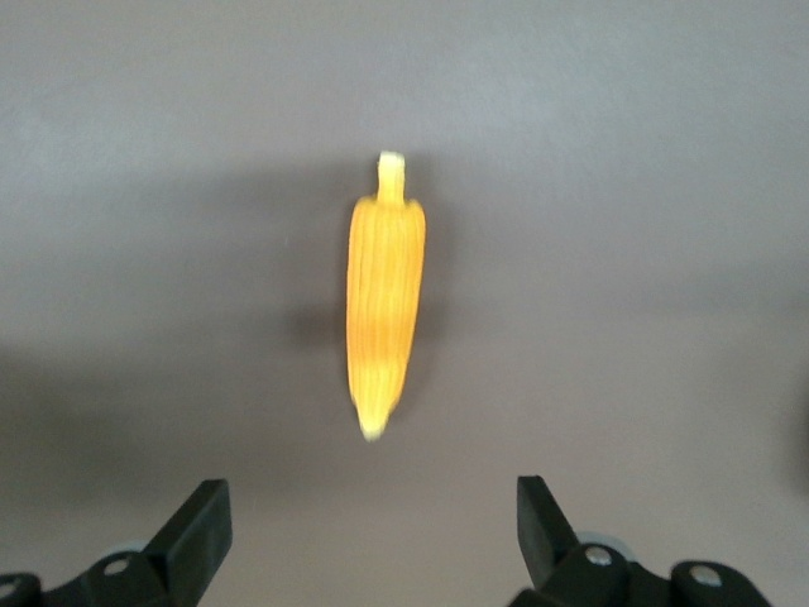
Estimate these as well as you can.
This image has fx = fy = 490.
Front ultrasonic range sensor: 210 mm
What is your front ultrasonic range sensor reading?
210 mm
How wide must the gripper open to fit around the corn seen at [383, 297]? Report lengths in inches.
2.0
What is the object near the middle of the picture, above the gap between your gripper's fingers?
It looks like a yellow toy ear of corn.
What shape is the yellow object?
Long and tapered, with a stubby stem
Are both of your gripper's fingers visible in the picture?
Yes, both of them are visible.
